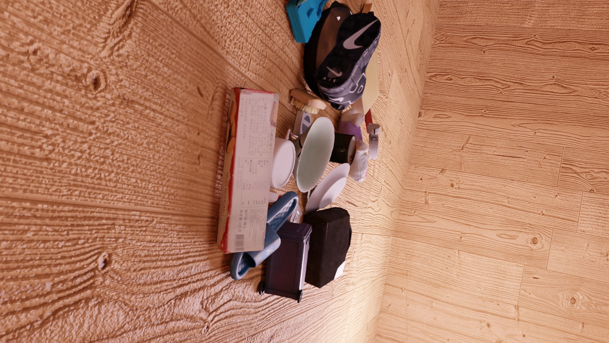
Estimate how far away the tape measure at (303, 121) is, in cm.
101.6
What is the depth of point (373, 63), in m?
1.303
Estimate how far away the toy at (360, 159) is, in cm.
130.5
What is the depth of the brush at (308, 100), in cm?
98.3
